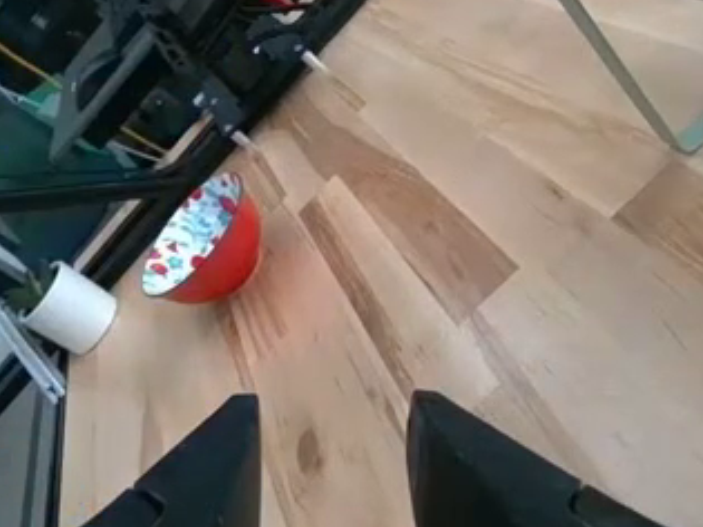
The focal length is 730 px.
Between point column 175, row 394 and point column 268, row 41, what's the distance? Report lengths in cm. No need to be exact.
40
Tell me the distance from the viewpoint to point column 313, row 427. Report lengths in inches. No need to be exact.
17
